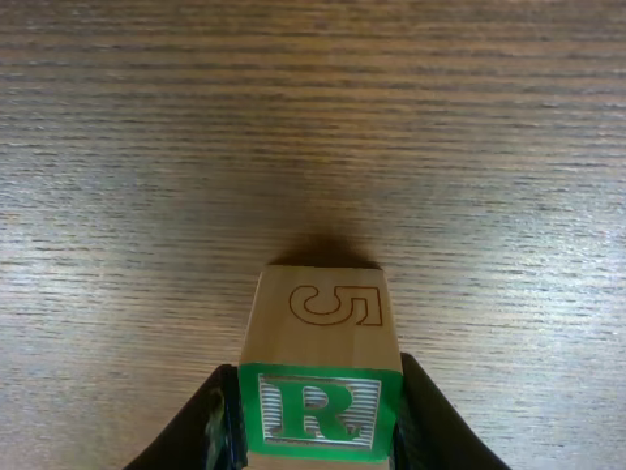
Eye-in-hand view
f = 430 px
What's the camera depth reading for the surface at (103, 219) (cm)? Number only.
9.9
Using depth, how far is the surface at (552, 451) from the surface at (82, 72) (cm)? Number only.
16.8
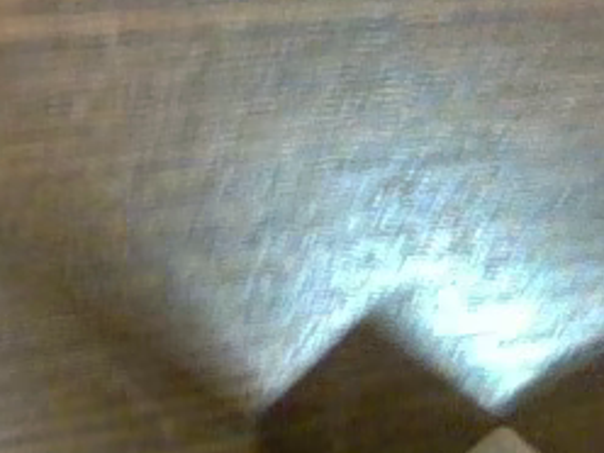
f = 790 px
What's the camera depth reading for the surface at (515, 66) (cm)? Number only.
7.7
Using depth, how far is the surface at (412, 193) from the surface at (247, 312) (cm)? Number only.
2.0
